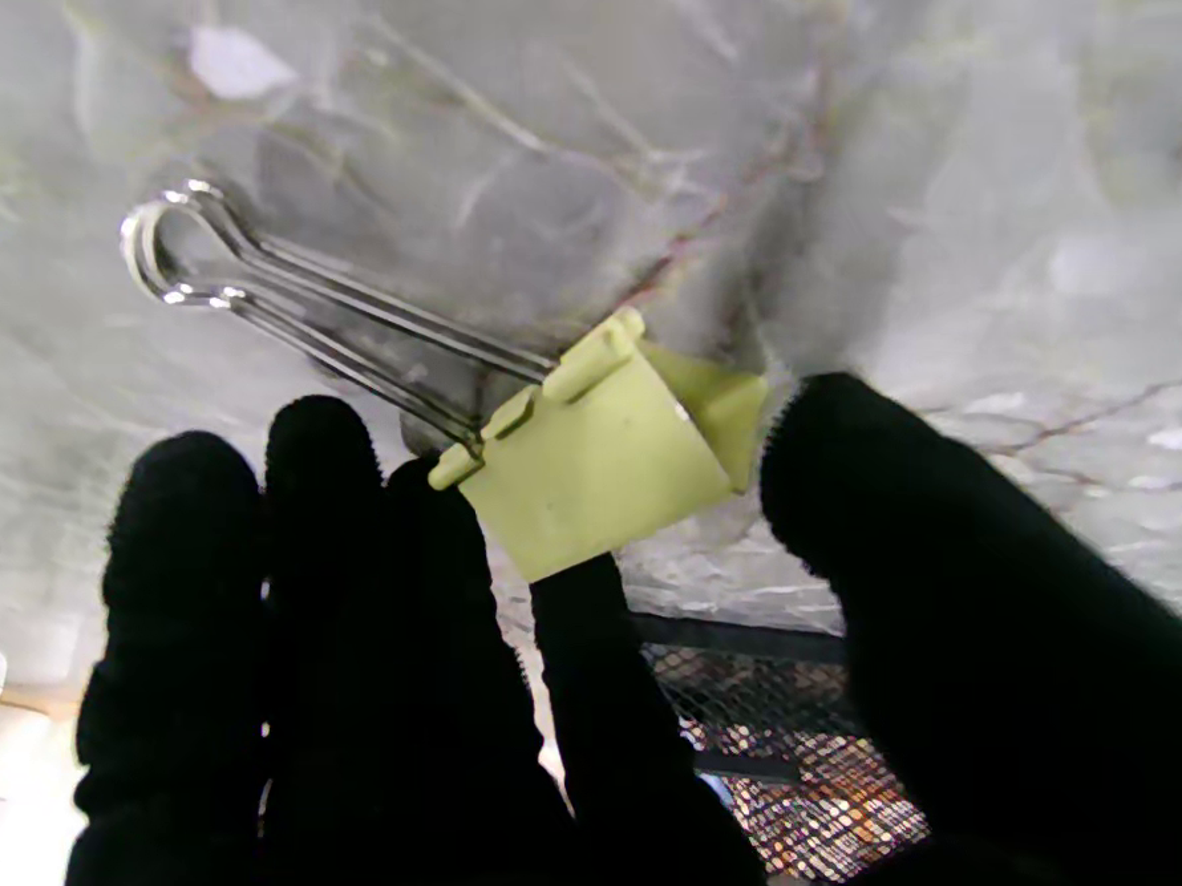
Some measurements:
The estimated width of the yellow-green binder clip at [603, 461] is 26 mm.
